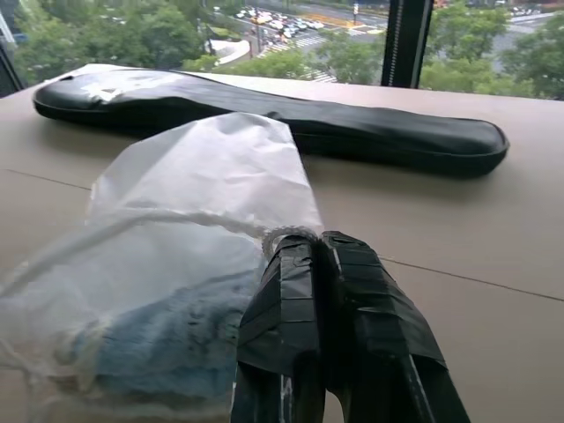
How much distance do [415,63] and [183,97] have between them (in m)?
0.519

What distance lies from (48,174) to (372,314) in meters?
0.459

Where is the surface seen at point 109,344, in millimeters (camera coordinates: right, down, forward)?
(-78, 62, 162)

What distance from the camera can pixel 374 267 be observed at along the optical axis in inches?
2.85

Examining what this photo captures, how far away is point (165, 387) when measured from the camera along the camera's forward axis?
175mm

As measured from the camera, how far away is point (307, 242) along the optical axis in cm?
8.6

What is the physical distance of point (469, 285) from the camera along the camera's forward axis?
0.785 ft

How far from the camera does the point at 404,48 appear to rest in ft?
2.345

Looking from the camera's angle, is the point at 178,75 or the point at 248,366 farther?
the point at 178,75

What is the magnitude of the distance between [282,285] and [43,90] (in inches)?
24.25

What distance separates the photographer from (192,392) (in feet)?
0.569

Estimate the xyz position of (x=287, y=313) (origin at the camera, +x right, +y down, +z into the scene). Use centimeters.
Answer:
(0.2, 1.7, 6.0)

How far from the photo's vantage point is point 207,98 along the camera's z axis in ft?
1.492

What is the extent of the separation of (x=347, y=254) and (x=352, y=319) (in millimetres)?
19

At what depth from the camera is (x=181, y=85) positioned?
49.4 centimetres

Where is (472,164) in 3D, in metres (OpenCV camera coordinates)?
(0.188, -0.046, 0.335)

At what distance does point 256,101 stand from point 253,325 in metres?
0.421

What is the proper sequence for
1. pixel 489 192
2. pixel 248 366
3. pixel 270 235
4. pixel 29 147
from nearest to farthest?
pixel 248 366 → pixel 270 235 → pixel 489 192 → pixel 29 147

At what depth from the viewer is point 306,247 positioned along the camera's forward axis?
83 mm

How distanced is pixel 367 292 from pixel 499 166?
346mm

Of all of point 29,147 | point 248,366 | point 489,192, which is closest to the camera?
point 248,366

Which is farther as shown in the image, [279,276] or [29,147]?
[29,147]
